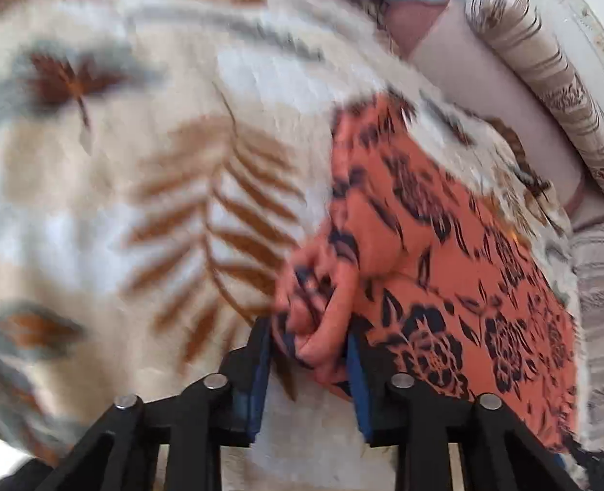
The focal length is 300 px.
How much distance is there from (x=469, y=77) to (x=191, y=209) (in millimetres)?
649

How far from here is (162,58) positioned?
17.0 cm

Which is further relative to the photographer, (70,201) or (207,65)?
(207,65)

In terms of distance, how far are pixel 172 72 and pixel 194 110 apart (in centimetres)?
4.5

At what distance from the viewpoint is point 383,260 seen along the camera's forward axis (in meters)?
0.151

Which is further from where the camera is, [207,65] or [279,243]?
[207,65]

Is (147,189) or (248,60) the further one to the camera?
(248,60)

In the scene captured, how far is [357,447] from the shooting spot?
12.5cm

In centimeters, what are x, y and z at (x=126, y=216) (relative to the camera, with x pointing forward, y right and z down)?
(11.8, -8.0, -1.3)

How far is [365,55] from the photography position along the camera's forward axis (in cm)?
35.0

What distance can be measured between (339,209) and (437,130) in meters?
0.307

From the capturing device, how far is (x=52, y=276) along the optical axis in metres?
0.090

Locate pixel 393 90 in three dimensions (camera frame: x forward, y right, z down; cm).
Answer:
(34.8, 12.3, -20.9)

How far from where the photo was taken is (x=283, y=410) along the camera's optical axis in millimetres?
119

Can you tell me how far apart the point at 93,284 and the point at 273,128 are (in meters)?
0.151

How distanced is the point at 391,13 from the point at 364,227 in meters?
0.594

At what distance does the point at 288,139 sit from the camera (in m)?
0.198

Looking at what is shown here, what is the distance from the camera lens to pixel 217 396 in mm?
69

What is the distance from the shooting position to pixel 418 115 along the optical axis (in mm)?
351

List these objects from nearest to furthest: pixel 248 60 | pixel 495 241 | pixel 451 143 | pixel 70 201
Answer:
1. pixel 70 201
2. pixel 248 60
3. pixel 495 241
4. pixel 451 143

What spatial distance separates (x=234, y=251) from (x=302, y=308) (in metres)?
0.046

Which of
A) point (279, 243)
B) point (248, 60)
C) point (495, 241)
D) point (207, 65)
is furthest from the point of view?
point (495, 241)

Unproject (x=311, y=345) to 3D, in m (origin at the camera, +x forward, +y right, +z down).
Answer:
(0.103, 0.003, 0.036)
